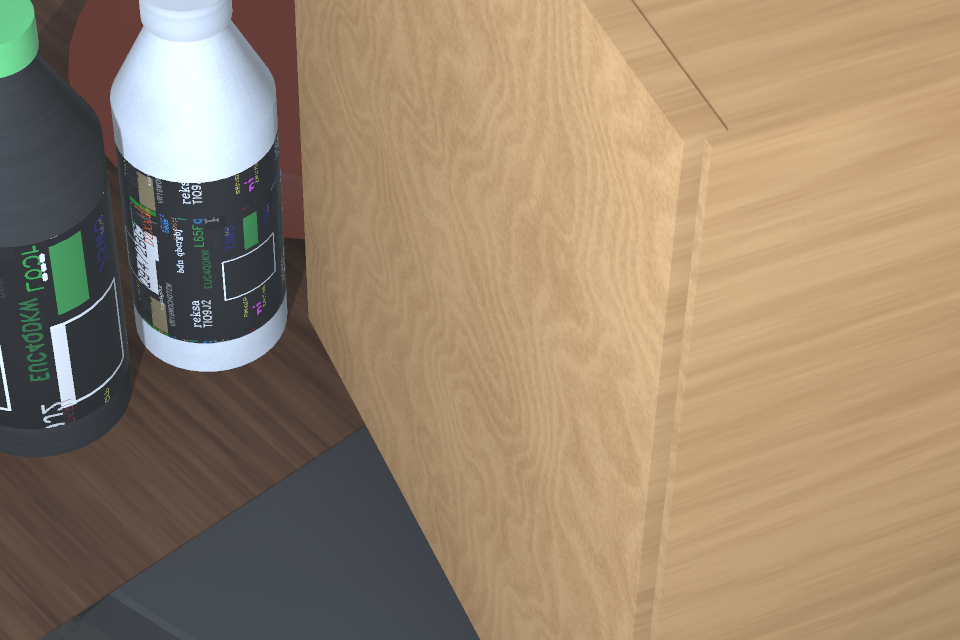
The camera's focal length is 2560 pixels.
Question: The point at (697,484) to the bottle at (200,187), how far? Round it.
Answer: 11 inches

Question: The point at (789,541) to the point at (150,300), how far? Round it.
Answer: 12 inches

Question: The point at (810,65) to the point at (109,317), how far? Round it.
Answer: 14 inches

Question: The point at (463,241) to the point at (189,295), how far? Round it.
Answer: 7 inches

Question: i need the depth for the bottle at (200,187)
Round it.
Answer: 34 inches

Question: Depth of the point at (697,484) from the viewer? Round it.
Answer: 25 inches

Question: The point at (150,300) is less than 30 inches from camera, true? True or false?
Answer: False

